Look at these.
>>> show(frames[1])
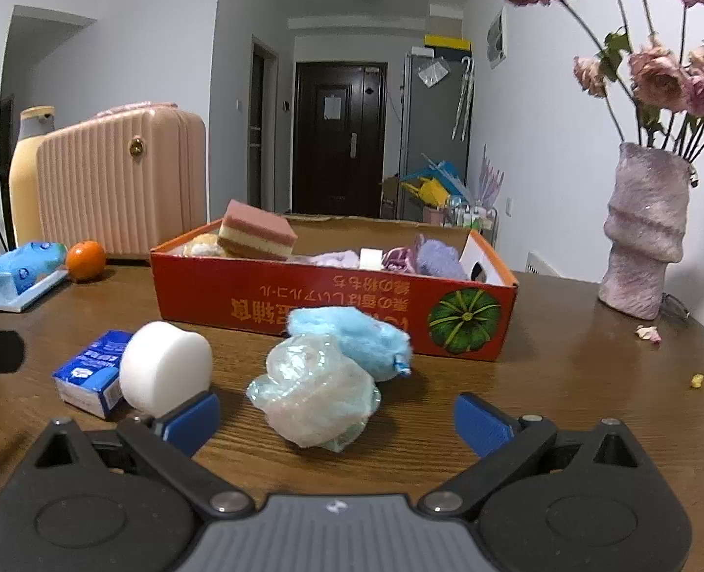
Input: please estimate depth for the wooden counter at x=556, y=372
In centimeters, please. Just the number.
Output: 28
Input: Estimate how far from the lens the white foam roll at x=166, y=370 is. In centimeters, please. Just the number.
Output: 18
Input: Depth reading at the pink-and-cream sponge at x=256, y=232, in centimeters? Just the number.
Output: 32
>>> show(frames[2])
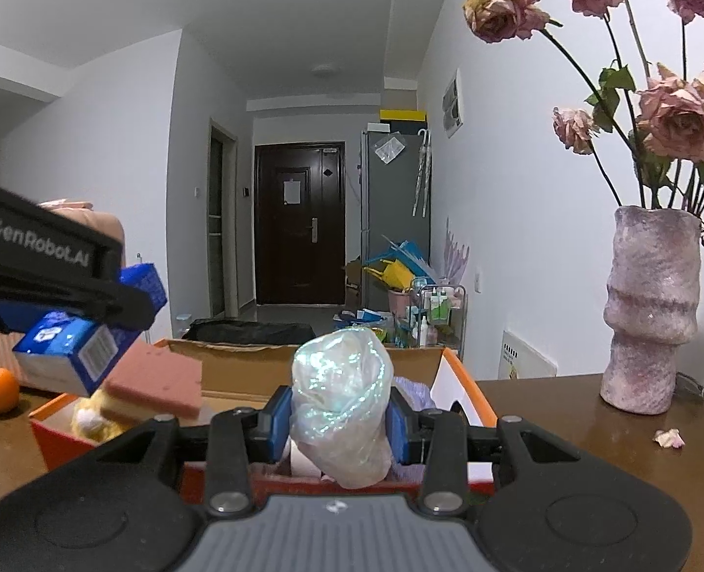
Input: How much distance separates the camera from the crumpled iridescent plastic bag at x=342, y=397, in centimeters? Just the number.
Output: 12
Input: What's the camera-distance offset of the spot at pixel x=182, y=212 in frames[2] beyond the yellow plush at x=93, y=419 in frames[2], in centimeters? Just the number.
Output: 250
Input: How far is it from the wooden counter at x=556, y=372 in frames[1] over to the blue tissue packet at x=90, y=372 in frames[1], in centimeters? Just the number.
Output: 37
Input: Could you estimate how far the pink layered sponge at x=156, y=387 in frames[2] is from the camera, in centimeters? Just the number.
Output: 22
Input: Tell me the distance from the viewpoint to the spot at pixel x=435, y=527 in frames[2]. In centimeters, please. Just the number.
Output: 5
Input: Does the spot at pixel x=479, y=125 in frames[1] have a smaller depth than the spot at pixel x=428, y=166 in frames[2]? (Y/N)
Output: Y
